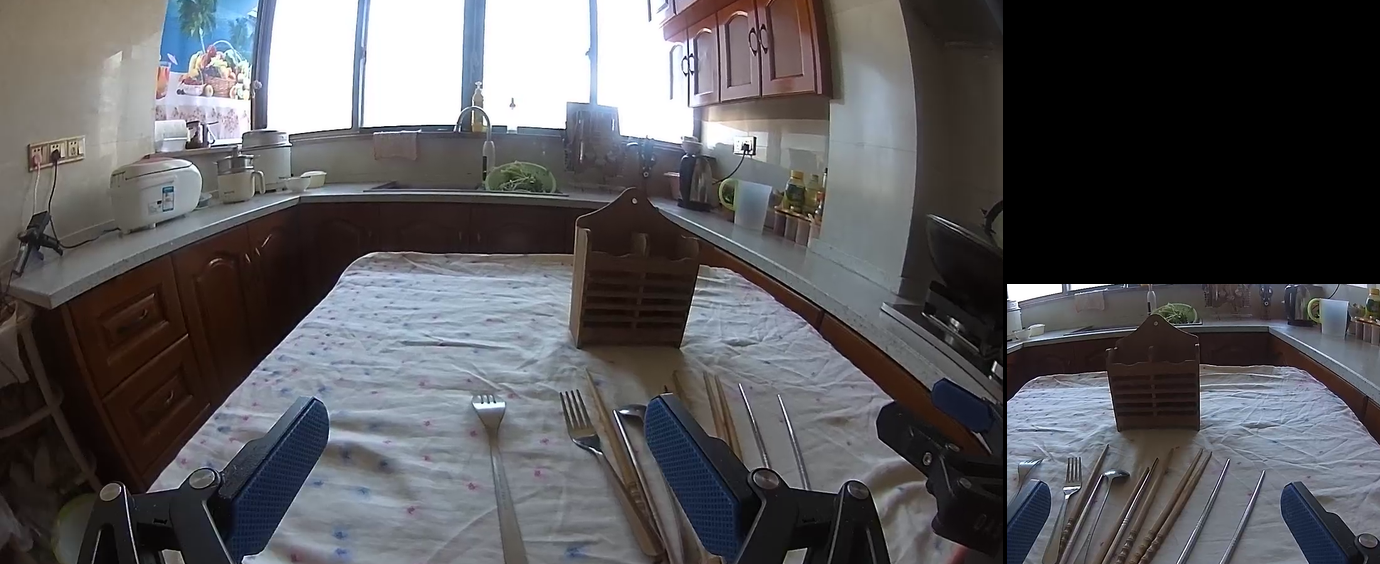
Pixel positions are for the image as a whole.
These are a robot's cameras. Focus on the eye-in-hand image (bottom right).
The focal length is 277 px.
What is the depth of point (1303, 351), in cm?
83.2
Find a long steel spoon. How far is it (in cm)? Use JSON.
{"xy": [1098, 523], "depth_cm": 26.5}
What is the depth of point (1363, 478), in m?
0.274
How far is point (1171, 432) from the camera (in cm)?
44.6
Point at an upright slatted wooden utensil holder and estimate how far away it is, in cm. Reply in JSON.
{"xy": [1154, 386], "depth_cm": 43.1}
